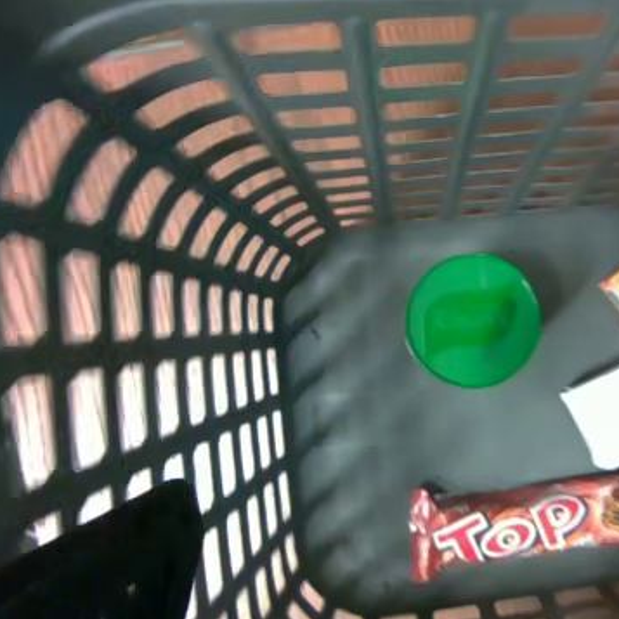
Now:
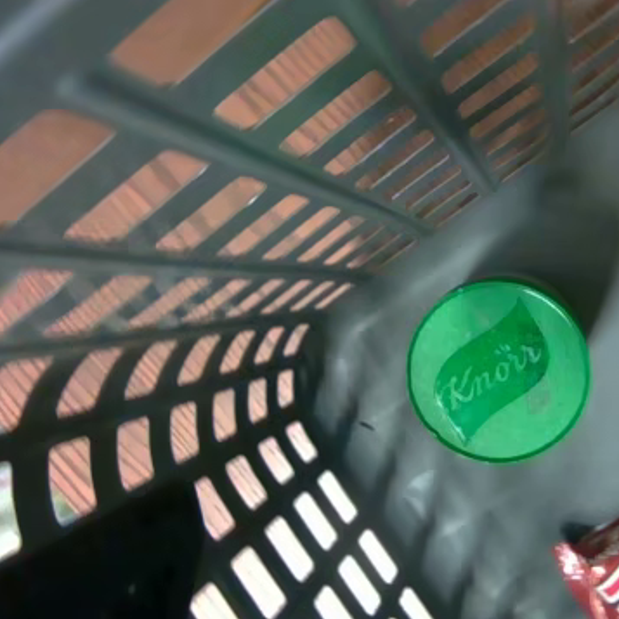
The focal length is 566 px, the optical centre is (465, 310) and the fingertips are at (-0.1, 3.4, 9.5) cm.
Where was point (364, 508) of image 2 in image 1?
[283, 394]
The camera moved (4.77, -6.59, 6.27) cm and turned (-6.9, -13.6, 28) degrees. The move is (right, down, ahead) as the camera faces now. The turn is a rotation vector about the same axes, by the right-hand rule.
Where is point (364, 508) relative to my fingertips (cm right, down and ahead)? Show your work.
Same point in image 1: (283, 394)
Lens distortion: small
Corrected for the turn = (283, 394) rotated by (6.9, 13.6, -28) degrees = (461, 366)
Disparity in y = 366 - 508 = -142 px
Pixels from centre = 366 - 310 = 56 px
Depth = (focal length * move down - pixels from centre * move ahead) / disparity = (566 * (-6.59) - 56 * 6.27) / (-142) = (-3729.94 - 351.12) / (-142) = -4081.06 / (-142) = 28.7 cm
Right of the camera = (x - centre x) * depth / focal length = (364 - 465) * 28.7 / 566 = -5.1 cm
Down from the camera = (y - centre y) * depth / focal length = (508 - 310) * 28.7 / 566 = 10.0 cm
Offset = (right, down, depth) - fingertips = (-5.1, 10.0, 28.7) - (-0.1, 3.4, 9.5) = (-5.0, 6.6, 19.2) cm
Would the fingertips close on that exact spot? no
